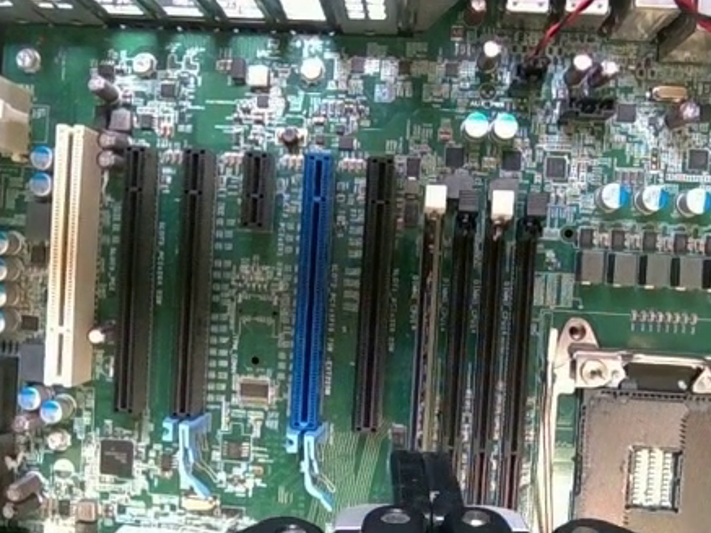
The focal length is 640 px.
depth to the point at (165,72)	9 in
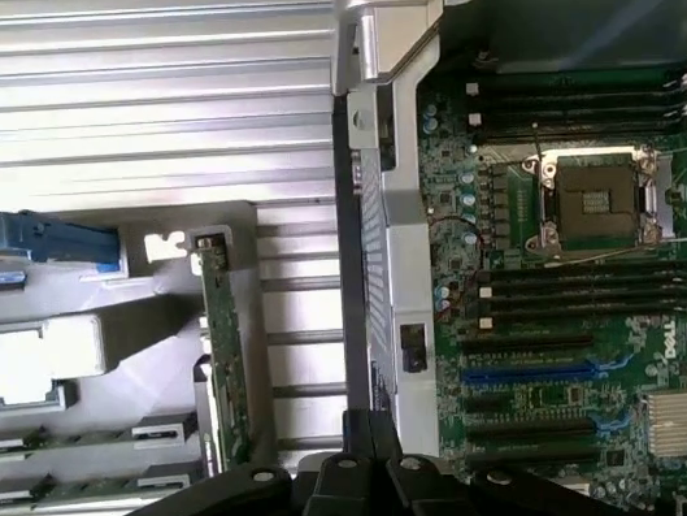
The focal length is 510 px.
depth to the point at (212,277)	12 in
